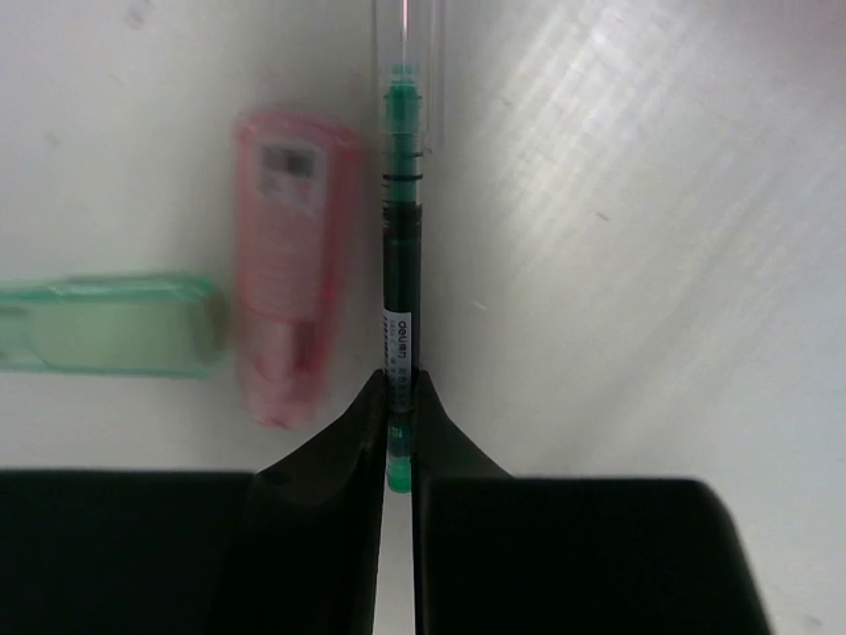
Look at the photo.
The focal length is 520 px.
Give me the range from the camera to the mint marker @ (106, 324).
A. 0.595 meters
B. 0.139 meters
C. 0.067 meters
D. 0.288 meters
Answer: B. 0.139 meters
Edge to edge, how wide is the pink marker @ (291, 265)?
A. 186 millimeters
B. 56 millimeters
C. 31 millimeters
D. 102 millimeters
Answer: C. 31 millimeters
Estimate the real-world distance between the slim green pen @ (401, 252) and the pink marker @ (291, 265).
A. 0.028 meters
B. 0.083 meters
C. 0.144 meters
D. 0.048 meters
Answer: A. 0.028 meters
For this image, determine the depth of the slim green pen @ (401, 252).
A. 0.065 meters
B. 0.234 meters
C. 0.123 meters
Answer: C. 0.123 meters
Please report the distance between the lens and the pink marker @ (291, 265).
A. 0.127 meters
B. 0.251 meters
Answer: A. 0.127 meters
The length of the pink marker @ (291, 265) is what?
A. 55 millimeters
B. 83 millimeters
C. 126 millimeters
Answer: B. 83 millimeters
